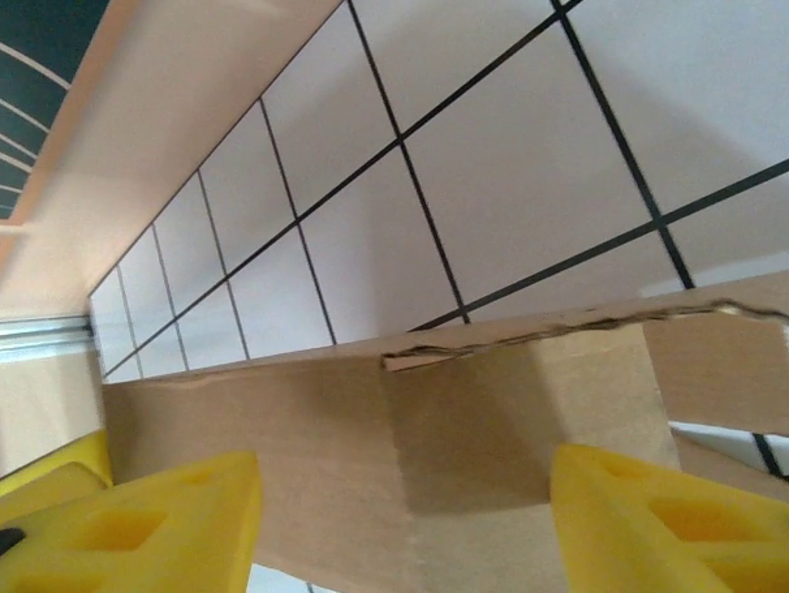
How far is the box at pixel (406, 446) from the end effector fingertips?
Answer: about 0.2 inches
